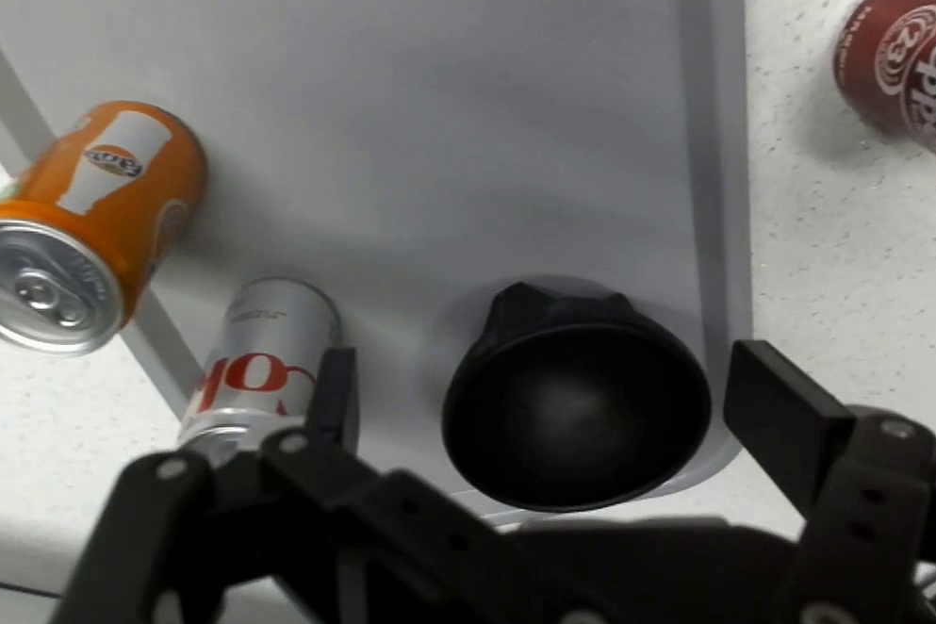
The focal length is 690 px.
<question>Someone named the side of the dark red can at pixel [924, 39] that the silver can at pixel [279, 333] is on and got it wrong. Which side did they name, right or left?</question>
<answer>right</answer>
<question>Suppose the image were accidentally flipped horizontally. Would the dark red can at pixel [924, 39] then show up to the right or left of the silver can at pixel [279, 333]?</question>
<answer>left</answer>
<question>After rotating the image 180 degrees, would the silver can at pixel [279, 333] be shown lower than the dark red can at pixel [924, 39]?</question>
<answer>no</answer>
